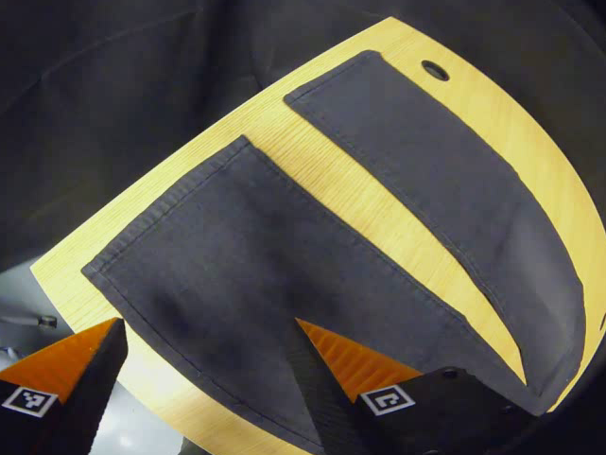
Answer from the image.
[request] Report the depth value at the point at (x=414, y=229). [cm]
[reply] 32.7 cm
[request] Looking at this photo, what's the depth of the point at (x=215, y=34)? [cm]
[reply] 57.3 cm
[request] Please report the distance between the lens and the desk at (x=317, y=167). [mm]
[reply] 322 mm
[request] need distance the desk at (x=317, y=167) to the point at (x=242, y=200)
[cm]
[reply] 9.2 cm
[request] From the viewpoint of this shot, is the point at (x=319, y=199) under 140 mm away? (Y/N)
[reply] N
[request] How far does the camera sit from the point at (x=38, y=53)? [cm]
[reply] 28.1 cm
